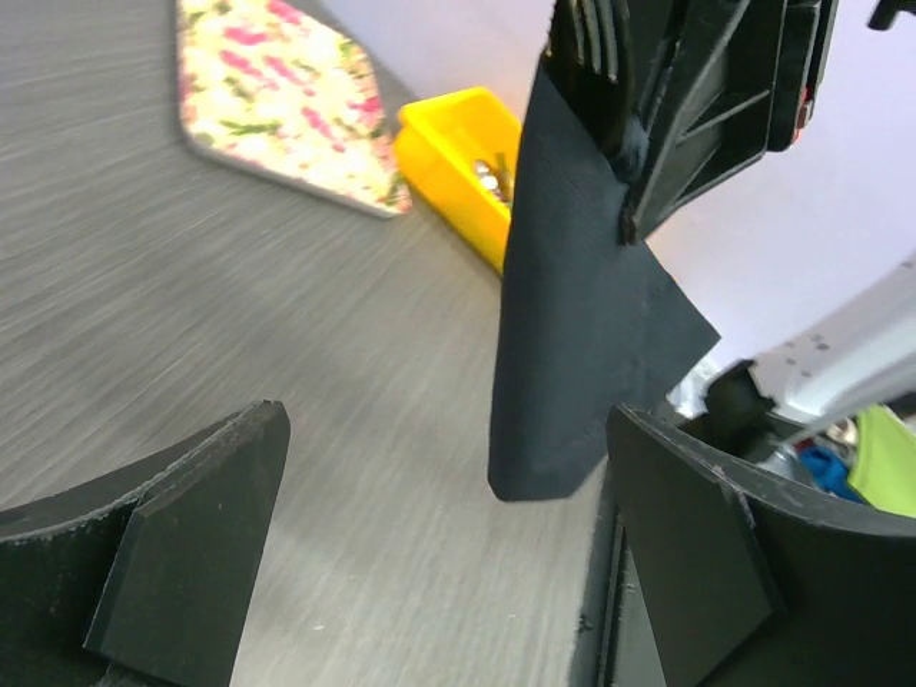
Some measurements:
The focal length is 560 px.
**Question:** how far from the hanging napkin seen at <573, 301> are the gripper tips right now
**Answer:** about 0.066 m

